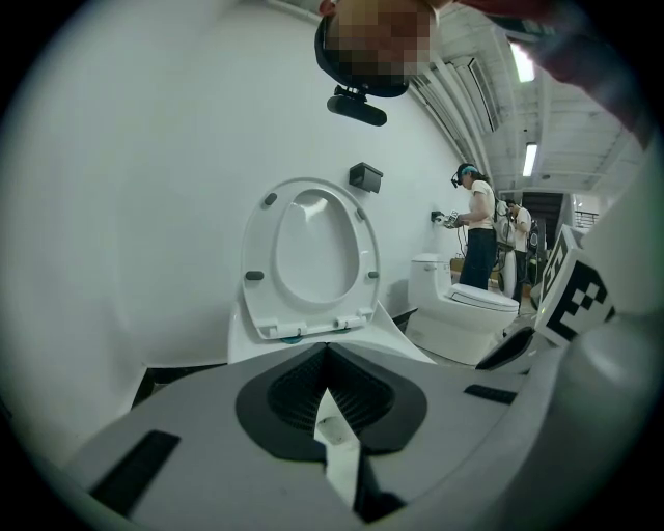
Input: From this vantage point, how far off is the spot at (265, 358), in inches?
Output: 3.1 in, roughly.
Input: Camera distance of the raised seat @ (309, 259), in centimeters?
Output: It's about 38.5 cm away.
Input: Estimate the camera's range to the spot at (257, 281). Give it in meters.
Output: The depth is 0.312 m.
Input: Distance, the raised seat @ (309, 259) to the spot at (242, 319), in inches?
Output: Approximately 8.1 in.
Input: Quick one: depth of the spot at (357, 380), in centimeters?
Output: Approximately 7.3 cm.
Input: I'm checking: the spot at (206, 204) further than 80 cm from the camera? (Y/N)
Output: N
